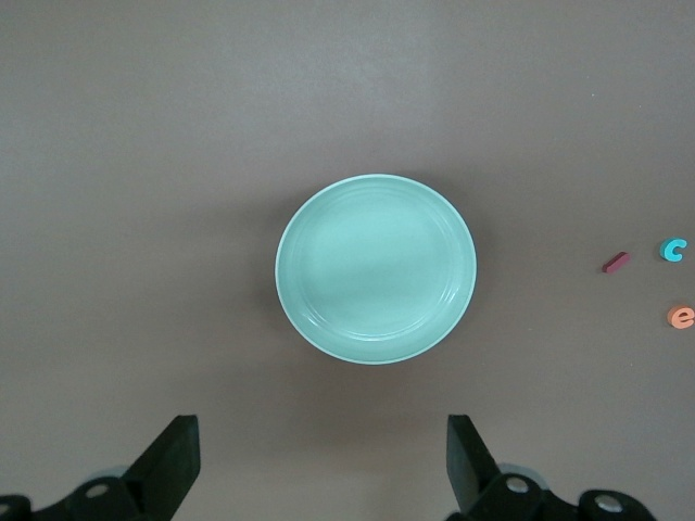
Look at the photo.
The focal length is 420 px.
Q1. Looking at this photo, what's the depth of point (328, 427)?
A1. Approximately 0.496 m.

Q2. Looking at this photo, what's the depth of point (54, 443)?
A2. Approximately 0.491 m.

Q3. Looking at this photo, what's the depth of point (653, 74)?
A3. Approximately 0.389 m.

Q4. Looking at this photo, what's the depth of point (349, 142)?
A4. Approximately 0.400 m.

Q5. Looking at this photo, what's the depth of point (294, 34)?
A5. Approximately 0.371 m.

